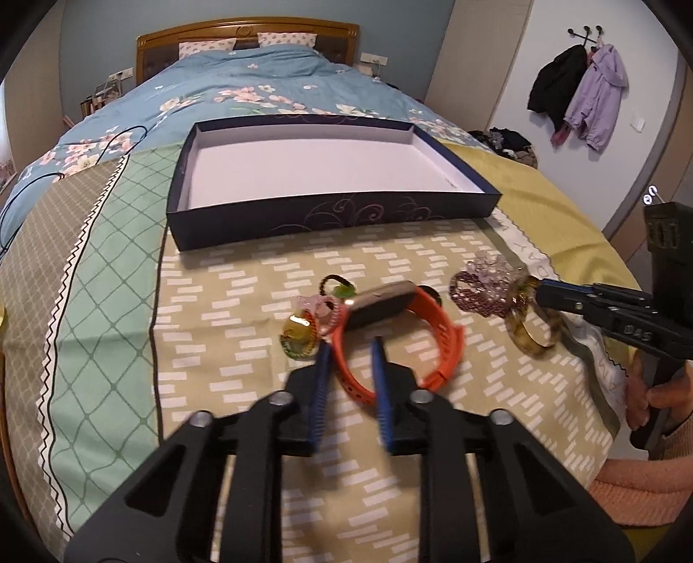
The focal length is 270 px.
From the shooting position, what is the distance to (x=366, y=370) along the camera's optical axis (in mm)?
130

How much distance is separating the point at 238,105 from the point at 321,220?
519mm

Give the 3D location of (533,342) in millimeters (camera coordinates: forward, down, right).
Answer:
(151, 45, 129)

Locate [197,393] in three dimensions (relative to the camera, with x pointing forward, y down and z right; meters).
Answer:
(0.102, 0.054, -0.071)

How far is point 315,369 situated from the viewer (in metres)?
0.10

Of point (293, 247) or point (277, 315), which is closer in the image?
point (277, 315)

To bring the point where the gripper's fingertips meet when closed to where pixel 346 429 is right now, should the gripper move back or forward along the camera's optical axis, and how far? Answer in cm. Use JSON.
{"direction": "back", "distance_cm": 2.3}

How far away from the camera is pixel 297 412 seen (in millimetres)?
75

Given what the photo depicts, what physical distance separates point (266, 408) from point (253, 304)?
0.08 meters

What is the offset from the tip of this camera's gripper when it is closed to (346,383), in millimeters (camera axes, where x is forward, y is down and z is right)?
(-13, 14, -1)

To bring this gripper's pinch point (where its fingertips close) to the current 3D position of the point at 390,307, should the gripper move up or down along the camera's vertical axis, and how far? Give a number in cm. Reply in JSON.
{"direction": "up", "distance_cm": 2.0}

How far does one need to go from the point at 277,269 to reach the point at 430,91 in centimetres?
283.7

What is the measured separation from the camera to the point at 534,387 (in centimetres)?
13.6

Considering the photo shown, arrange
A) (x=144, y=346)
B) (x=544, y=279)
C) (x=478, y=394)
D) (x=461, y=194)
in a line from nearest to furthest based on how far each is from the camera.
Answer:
(x=144, y=346), (x=478, y=394), (x=544, y=279), (x=461, y=194)

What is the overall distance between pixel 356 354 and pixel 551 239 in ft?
1.00

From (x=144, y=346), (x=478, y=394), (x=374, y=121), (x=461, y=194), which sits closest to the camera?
(x=144, y=346)

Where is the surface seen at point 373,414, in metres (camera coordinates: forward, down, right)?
(0.115, 0.064, 0.011)

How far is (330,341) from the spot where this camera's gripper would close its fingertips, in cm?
1.2

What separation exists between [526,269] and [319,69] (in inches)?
69.57

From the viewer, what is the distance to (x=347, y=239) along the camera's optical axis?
19.0cm

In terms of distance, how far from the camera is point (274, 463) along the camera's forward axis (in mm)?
53

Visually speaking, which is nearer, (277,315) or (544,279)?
(277,315)

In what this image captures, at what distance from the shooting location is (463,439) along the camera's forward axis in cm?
6.2

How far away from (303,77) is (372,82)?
385 mm

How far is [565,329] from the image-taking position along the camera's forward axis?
0.17m

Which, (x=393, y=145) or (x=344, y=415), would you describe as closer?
(x=344, y=415)

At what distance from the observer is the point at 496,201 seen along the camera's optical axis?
0.24m
